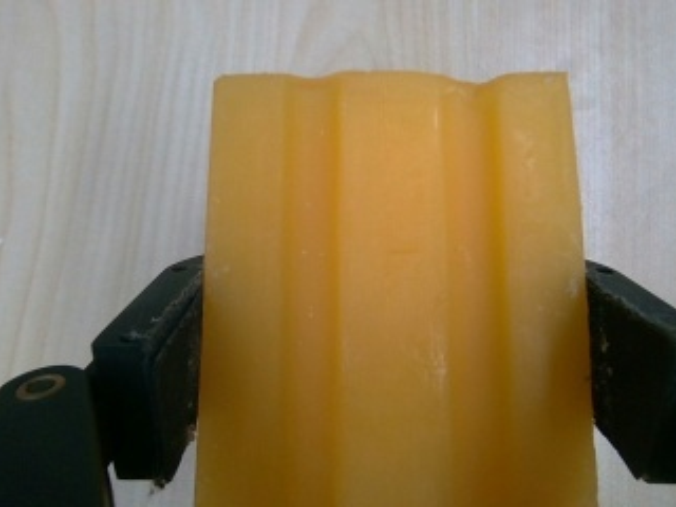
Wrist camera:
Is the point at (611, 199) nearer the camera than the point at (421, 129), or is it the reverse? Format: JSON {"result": "point at (421, 129)"}
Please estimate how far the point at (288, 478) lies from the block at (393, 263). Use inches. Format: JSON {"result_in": 1.6}
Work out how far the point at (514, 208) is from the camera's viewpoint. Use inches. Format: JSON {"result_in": 3.2}
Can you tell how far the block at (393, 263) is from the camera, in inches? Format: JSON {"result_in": 3.1}
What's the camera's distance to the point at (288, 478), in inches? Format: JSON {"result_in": 3.0}
